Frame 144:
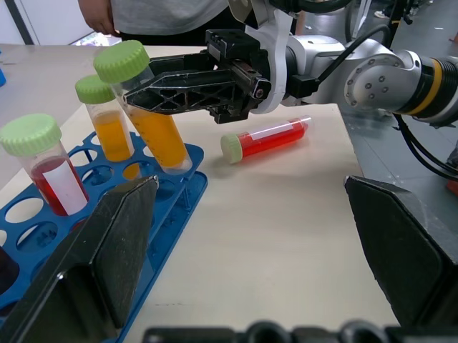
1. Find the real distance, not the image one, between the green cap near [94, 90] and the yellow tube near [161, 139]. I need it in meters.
About 0.066 metres
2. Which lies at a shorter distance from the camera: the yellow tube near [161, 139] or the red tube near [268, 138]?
The yellow tube
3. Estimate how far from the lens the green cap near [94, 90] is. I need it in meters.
About 0.228 metres
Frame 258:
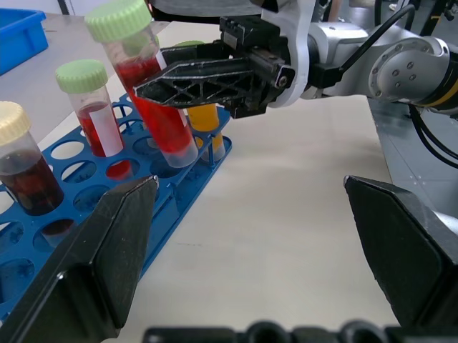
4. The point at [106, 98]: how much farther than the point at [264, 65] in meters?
About 0.047 metres
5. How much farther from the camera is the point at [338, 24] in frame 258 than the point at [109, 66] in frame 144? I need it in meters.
0.034 metres
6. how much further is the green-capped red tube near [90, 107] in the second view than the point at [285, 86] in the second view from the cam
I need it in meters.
About 0.034 metres
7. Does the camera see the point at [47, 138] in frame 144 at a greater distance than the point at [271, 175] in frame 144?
No
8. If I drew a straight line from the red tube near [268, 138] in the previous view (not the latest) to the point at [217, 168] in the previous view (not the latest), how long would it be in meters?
About 0.069 metres
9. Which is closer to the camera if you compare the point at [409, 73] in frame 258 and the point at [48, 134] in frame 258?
The point at [409, 73] in frame 258
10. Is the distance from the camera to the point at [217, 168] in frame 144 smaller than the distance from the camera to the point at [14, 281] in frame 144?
No
